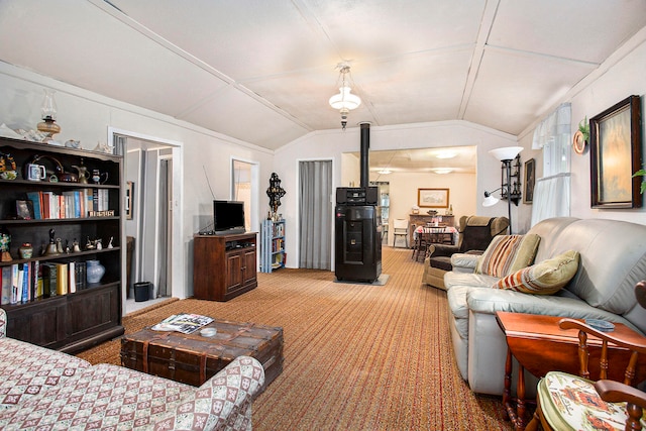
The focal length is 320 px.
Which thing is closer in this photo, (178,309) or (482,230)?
(178,309)

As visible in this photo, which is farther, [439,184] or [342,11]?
[439,184]

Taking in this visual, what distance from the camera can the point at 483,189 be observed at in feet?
16.9

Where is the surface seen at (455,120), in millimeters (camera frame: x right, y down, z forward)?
(2195, -1569, 5219)

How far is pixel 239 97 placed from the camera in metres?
4.04

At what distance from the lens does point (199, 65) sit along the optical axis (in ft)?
10.3

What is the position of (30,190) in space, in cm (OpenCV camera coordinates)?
(-242, -21, 261)

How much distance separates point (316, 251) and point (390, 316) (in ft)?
9.60

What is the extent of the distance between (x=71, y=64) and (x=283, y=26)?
181 centimetres

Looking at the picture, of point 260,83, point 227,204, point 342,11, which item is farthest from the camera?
point 227,204

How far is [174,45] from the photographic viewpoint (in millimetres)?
2770

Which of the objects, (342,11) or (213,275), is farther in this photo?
(213,275)

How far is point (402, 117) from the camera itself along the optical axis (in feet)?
16.7

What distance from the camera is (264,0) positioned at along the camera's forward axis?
221cm

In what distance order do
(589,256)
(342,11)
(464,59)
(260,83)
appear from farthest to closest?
(260,83) → (464,59) → (342,11) → (589,256)

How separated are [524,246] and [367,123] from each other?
10.9 feet

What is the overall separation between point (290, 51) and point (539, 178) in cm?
316

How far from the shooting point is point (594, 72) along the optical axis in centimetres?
263

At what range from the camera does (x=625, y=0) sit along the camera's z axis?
6.16ft

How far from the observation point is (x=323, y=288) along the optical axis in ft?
15.8

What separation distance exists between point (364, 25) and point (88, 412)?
2908 mm

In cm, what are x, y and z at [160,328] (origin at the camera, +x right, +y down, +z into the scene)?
(-113, 79, 221)

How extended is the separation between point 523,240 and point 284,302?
275 centimetres
